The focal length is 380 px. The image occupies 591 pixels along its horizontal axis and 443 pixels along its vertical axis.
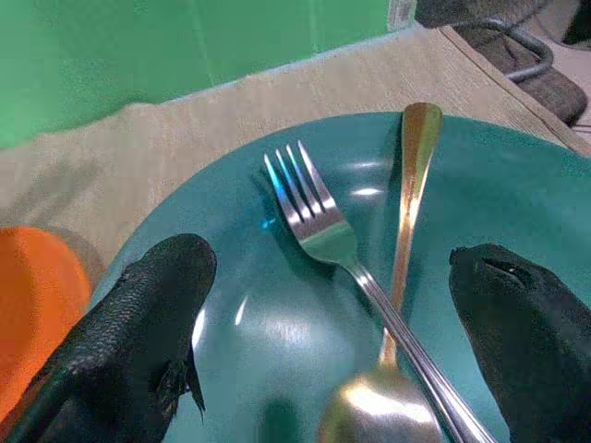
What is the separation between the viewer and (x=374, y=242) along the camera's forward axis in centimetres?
16.8

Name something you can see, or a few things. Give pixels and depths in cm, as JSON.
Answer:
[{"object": "fork", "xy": [318, 227], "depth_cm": 16.7}]

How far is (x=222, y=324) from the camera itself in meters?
0.155

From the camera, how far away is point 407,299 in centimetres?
15.4

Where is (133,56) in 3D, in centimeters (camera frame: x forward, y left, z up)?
(24.1, 10.5, 10.7)

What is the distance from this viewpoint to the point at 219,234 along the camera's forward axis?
16.7cm

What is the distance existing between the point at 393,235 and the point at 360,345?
5.1 cm

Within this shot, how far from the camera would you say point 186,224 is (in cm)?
16.4

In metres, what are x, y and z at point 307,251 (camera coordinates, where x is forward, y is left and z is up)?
(0.163, -0.004, -0.013)

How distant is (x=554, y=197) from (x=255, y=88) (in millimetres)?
196

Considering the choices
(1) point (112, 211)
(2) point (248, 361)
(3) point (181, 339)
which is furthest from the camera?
(1) point (112, 211)

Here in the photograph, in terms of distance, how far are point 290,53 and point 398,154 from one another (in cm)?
14.4

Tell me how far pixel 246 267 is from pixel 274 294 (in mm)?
18

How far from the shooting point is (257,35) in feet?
0.842

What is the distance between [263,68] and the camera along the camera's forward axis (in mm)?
275

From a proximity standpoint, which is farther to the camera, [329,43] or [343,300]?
[329,43]

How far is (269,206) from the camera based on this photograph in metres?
0.177

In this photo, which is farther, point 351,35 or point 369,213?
point 351,35
